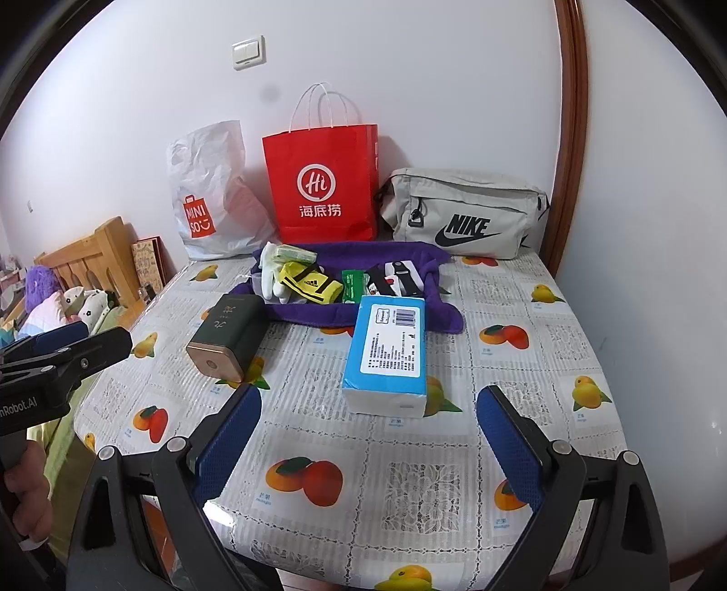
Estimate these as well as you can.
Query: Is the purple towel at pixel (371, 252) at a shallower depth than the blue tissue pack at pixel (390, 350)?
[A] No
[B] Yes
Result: [A] No
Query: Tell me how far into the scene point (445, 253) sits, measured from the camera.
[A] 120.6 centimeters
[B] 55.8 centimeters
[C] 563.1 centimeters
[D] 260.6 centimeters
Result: [B] 55.8 centimeters
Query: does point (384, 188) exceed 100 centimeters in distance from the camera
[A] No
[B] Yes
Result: [A] No
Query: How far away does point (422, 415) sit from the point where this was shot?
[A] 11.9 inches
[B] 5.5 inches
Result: [A] 11.9 inches
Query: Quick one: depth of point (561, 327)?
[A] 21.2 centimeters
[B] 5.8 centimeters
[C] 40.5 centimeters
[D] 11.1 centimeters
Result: [C] 40.5 centimeters
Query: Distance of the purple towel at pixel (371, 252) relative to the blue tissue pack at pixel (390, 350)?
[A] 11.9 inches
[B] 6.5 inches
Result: [A] 11.9 inches
